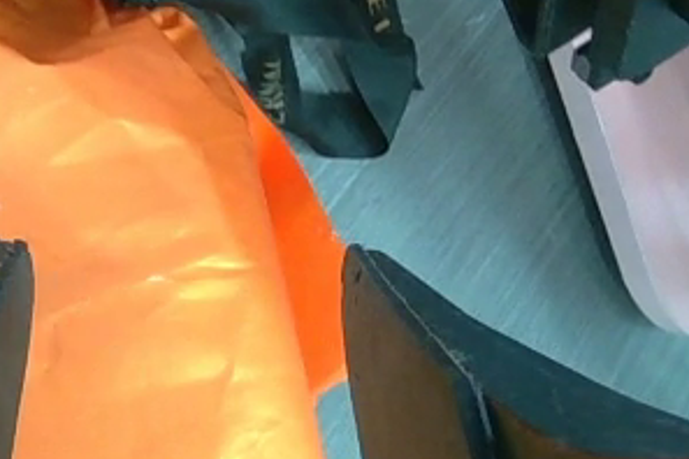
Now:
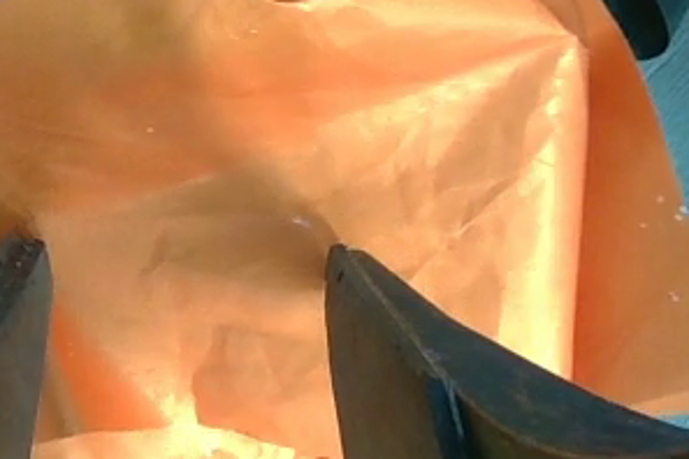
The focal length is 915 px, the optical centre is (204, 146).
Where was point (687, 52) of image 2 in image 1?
[409, 130]
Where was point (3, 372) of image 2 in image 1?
on the gripper
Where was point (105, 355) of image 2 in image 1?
out of view
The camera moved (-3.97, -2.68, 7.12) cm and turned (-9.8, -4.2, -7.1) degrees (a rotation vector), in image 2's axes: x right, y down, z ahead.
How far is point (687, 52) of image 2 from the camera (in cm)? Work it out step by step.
Match in image 1: (409, 130)
Lens distortion: small
Without the rotation = (409, 130) rotated by (9.8, 4.2, 7.1) degrees = (495, 1)
Parallax in x = 495 - 687 = -192 px
Pixels from centre = 495 - 204 = 291 px
Depth = (focal length · move right - pixels from centre · move ahead) / parallax = (915 · (-3.97) - 291 · 7.12) / (-192) = (-3632.55 - 2071.92) / (-192) = -5704.47 / (-192) = 29.7 cm
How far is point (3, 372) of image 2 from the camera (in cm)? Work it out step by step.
Match in image 1: it moves with the camera, so can't triangulate
Estimated depth ≈ 11.3 cm
